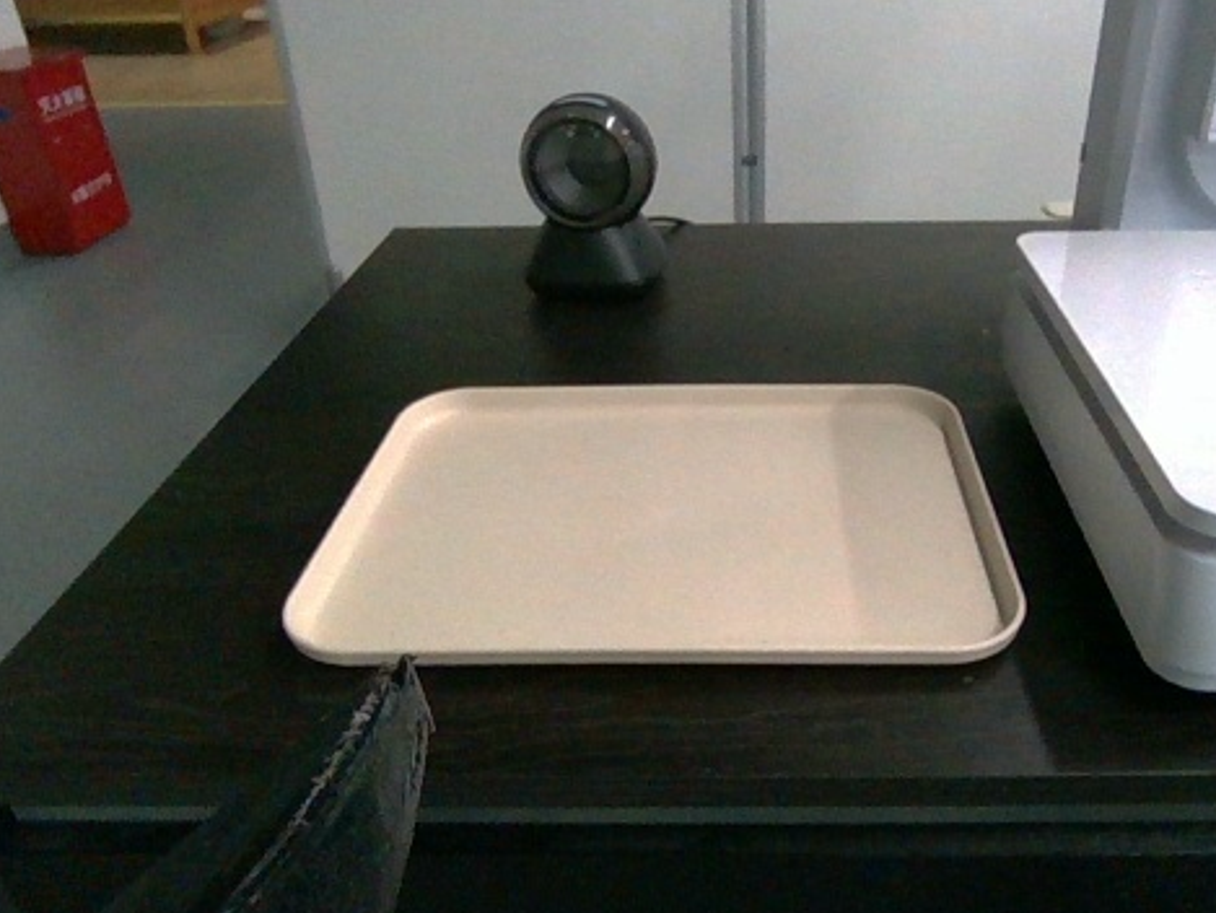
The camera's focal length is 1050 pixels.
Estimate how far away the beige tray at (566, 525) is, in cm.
48.1
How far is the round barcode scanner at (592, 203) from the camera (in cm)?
70.2
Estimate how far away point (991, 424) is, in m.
0.571
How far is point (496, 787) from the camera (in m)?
0.372
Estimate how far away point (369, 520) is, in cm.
50.1
